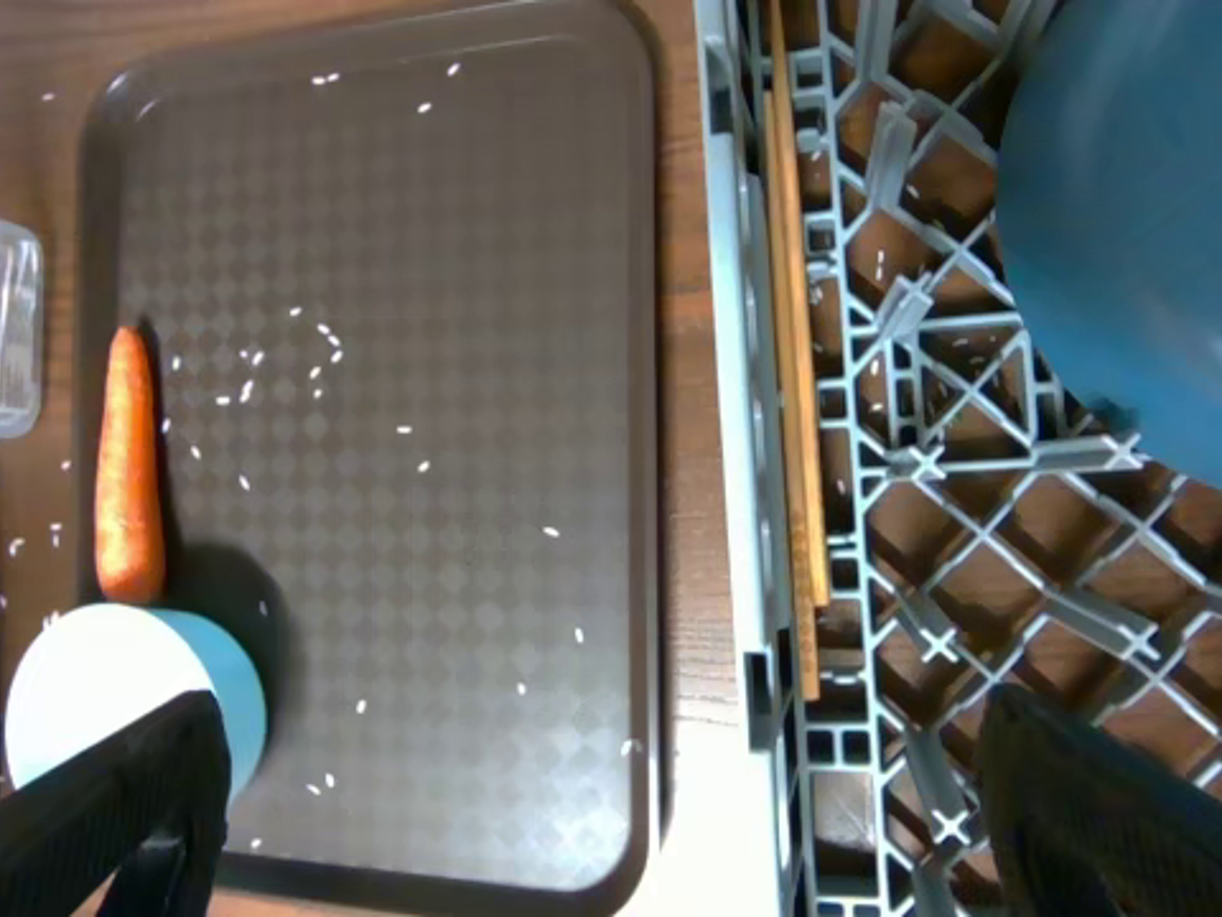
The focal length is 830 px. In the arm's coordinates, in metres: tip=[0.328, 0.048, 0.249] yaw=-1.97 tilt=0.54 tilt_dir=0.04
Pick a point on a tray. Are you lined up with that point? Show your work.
Tray: at (370, 187)
Where the gripper would land: (740, 598)
Error right in the image ≈ -0.182 m
Error up in the image ≈ 0.177 m
Image right, in the arm's axes = (cos(yaw), sin(yaw)) = (cos(-1.97), sin(-1.97)) = (-0.389, -0.921)
Image up, in the arm's axes = (-sin(yaw), cos(yaw)) = (0.921, -0.389)
Move = error right * image right + error up * image up = -0.182 * (-0.389, -0.921) + 0.177 * (0.921, -0.389) = (0.234, 0.099) m
Goal = tip + move = (0.328, 0.048) + (0.234, 0.099) = (0.562, 0.147) m
Length of the move = sqrt(0.234^2 + 0.099^2) = 0.254 m
Lined up (within 0.02 m)? 0.254 >= 0.02, so no
